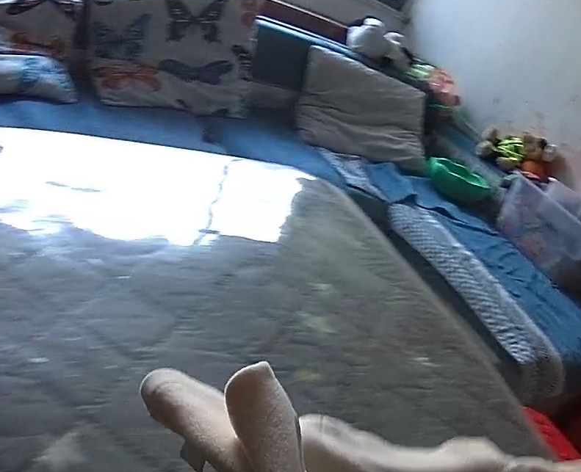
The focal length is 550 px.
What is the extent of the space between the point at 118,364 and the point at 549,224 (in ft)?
6.14

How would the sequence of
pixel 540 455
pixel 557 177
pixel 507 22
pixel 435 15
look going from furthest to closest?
1. pixel 435 15
2. pixel 507 22
3. pixel 557 177
4. pixel 540 455

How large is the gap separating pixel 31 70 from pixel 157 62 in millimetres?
461

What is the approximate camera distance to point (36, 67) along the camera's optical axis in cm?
149.1

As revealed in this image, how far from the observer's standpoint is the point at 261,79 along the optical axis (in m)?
2.12

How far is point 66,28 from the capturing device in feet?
5.39

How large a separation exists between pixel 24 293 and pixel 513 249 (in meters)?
1.87

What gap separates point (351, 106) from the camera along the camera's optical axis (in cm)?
220.1

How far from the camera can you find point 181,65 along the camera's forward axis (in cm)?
183.5

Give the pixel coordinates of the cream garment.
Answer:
(418, 470)

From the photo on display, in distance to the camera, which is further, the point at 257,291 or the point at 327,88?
the point at 327,88

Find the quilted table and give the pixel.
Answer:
[124, 308]

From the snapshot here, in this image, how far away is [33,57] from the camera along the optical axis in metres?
1.53

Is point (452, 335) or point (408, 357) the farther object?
point (452, 335)

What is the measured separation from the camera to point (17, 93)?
143.5 centimetres

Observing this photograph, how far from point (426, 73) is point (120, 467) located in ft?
8.59

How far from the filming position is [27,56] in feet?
4.97

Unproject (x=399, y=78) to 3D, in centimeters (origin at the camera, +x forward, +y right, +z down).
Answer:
(237.7, 48.3, -73.2)

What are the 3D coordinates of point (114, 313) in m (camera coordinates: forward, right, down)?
(0.313, -0.105, 0.043)
